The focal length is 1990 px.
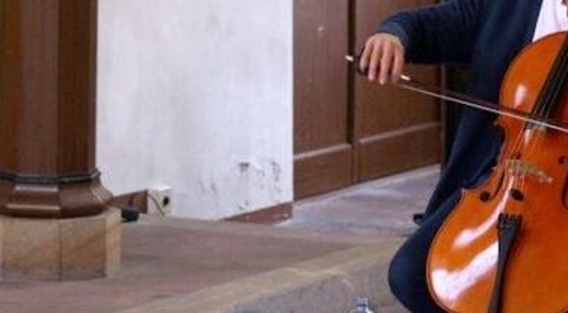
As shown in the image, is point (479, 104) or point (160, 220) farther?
point (160, 220)

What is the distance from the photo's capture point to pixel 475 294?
375 cm

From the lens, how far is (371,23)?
878cm

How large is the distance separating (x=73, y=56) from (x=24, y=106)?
196 millimetres

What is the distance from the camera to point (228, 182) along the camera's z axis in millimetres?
7395

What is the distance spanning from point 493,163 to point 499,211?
314mm

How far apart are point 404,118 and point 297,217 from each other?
149 centimetres

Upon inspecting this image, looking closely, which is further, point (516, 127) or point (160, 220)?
point (160, 220)

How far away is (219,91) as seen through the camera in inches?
287

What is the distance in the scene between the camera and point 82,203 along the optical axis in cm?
559

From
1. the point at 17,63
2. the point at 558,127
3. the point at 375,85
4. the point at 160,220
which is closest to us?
the point at 558,127

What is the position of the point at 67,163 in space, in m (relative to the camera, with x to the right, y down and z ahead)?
(-0.61, 0.02, 5.59)

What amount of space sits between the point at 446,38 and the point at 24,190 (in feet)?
5.67

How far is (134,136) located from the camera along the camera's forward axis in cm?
682

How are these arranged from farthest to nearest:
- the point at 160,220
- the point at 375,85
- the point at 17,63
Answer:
1. the point at 375,85
2. the point at 160,220
3. the point at 17,63

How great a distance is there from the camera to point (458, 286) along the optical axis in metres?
3.78

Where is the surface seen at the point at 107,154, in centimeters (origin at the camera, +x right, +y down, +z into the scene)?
(-59, -1, 668)

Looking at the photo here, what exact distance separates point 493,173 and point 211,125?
347cm

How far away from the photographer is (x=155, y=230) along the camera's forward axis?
21.0 ft

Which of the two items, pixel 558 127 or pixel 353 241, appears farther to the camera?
pixel 353 241

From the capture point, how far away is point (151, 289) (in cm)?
545

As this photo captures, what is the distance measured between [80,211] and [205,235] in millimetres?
819

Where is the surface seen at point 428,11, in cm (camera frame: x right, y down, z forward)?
(31, -31, 430)
